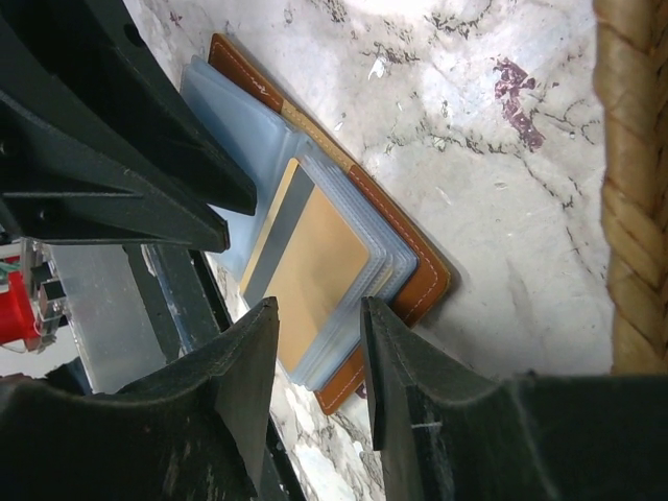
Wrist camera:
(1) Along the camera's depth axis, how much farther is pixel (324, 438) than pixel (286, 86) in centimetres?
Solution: Approximately 4.1 cm.
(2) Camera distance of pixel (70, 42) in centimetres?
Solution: Approximately 14.7 cm.
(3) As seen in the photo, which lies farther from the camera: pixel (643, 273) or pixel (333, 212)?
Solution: Pixel (333, 212).
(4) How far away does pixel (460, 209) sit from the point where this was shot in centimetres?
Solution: Approximately 12.8 cm.
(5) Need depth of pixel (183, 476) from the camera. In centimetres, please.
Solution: Approximately 6.4 cm.
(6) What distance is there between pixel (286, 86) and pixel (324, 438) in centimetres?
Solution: Approximately 17.4 cm.
